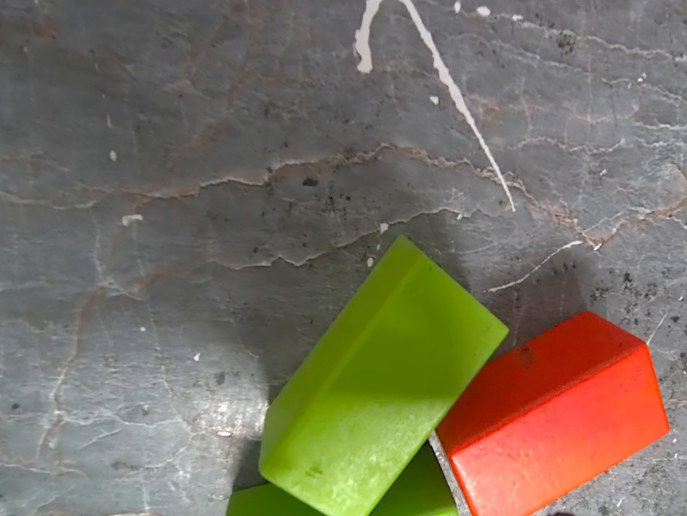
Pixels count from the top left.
Which has the lower depth value, the spot at x=413, y=168 or the spot at x=340, y=382?
Options: the spot at x=413, y=168 | the spot at x=340, y=382
Answer: the spot at x=340, y=382
Which has the lower depth value, the spot at x=522, y=274 or the spot at x=490, y=424?
Options: the spot at x=490, y=424 | the spot at x=522, y=274
Answer: the spot at x=490, y=424
Tell me how far into the scene the spot at x=129, y=114 sits, measured from the camera.
Options: 0.127m | 0.220m
Answer: 0.127m
distance from camera to the spot at x=523, y=35?
Options: 0.129m | 0.305m | 0.198m
Answer: 0.129m
How much distance separates the camera from the spot at x=590, y=144?
Options: 0.135m | 0.189m | 0.096m
Answer: 0.135m
What's the distance between the spot at x=523, y=35 and the spot at x=590, y=144?
Options: 0.090m | 0.022m | 0.035m | 0.056m
Answer: 0.035m
